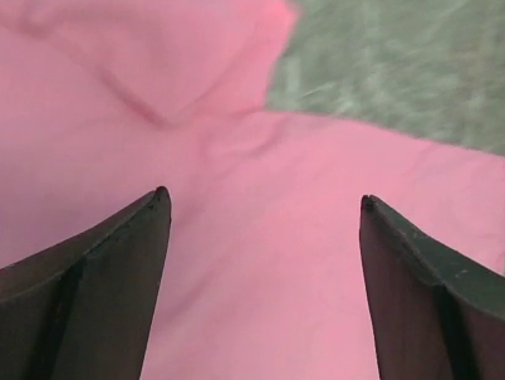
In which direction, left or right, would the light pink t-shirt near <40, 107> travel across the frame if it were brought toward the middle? right
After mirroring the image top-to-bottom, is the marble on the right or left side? right
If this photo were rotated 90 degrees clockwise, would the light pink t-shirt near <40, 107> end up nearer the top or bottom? top
